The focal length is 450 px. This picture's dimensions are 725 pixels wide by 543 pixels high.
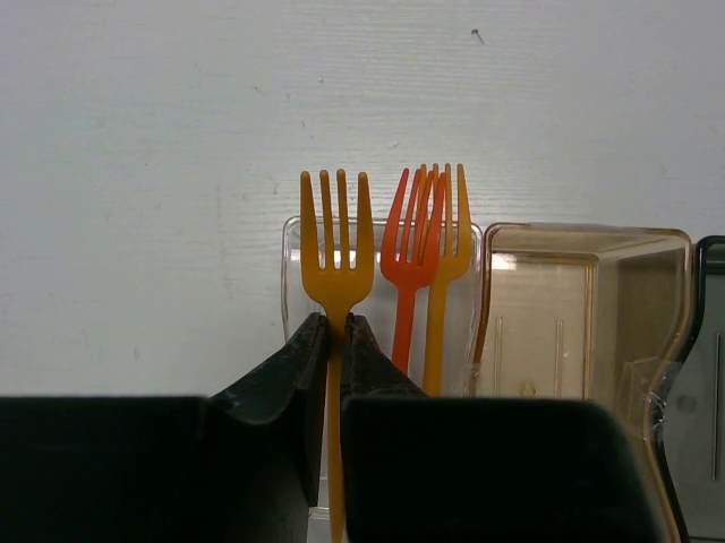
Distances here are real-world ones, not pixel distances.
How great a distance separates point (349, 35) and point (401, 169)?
0.081m

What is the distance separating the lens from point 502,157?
24.0 cm

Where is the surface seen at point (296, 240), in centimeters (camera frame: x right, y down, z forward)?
(-3.2, -1.9, 24.5)

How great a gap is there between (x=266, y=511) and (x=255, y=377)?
0.108 ft

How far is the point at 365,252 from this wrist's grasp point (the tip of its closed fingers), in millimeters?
26

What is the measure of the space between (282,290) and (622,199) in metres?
0.190

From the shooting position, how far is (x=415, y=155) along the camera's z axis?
243 millimetres

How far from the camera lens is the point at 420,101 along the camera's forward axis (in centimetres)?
24.4

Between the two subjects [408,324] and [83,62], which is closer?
[408,324]

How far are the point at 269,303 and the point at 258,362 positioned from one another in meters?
0.033

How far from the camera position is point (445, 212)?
175 mm

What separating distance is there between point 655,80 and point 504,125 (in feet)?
0.274

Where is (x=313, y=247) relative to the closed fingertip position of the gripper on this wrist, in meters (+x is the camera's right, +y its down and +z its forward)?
(-0.009, -0.027, 0.005)

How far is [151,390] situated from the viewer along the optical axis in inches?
9.76

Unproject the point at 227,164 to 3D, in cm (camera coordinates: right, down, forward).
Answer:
(-7.1, -6.2, 24.8)

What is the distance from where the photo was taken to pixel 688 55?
23.6 cm

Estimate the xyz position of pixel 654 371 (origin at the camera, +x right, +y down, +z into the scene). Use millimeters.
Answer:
(128, 41, 188)

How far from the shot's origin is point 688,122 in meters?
0.235

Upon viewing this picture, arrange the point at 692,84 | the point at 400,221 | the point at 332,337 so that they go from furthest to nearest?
the point at 692,84, the point at 400,221, the point at 332,337

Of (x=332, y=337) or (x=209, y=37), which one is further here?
(x=209, y=37)

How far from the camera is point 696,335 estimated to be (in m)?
0.174

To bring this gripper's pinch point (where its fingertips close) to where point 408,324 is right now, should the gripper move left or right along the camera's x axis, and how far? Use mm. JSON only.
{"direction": "right", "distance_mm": 28}

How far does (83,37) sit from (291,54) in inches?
4.84

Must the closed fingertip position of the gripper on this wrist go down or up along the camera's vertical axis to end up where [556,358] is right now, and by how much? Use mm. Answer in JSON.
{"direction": "down", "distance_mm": 27}

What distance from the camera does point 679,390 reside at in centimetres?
23.1

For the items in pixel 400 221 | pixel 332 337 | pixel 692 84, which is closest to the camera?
pixel 332 337

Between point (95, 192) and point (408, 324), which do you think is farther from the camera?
point (95, 192)
